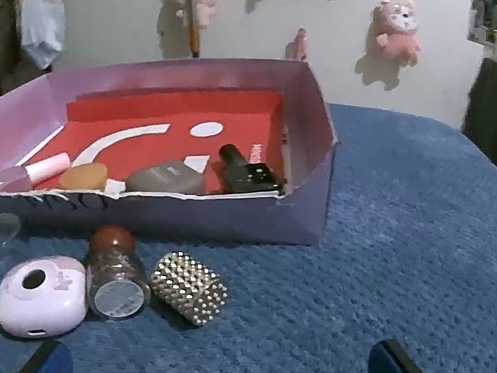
Operator: Would a ruler show the studded silver cylinder located at x=180, y=278 as wider than 5 centimetres? Yes or no?
Robot: No
Operator: Please estimate the real-world length of the studded silver cylinder located at x=180, y=278, taking its longest visible dimension. Give it in centimeters. Roughly is fine.
Robot: 4
